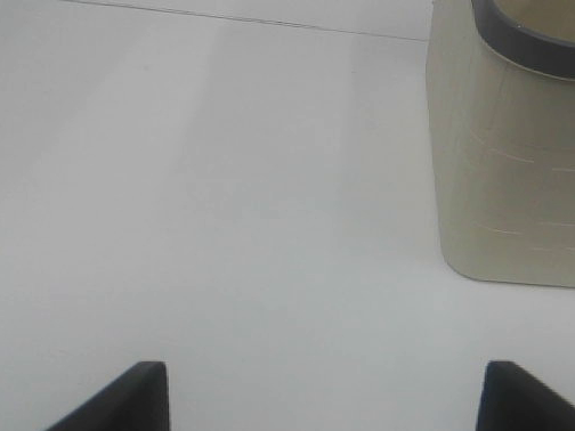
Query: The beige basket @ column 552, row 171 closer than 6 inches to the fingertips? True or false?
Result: False.
